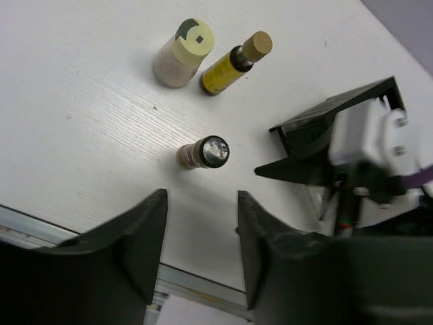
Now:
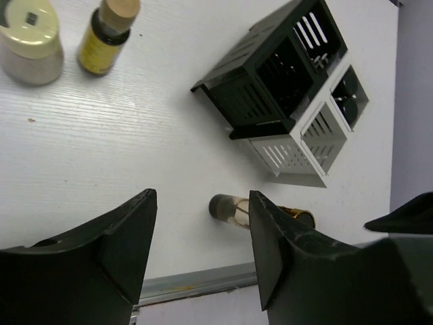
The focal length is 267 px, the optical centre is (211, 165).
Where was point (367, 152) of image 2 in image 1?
hidden
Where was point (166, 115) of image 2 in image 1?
[245, 141]
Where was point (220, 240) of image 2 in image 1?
hidden
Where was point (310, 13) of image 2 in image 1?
[384, 96]
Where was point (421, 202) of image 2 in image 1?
moved
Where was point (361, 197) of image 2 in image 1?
hidden
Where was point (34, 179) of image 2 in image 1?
[139, 148]
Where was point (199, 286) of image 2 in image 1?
[223, 301]
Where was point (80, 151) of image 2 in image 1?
[176, 142]
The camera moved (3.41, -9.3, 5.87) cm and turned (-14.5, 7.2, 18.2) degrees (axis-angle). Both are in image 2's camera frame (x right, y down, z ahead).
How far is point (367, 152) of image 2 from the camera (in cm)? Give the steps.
In image 1: hidden, so can't triangulate
Estimated depth: about 67.7 cm
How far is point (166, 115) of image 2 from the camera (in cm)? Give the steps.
In image 1: (245, 141)
Lens distortion: small
With the camera's turn undone = (245, 141) rotated by (14.5, -7.2, -18.2) degrees = (192, 66)
Parallax in y = 66 - 115 = -49 px
Pixels from centre = 66 - 165 = -99 px
Depth = (focal length * move down - pixels from centre * move ahead) / parallax = (267 * (-9.3) - (-99) * 5.87) / (-49) = (-2483.1 - (-581.13)) / (-49) = -1901.97 / (-49) = 38.8 cm
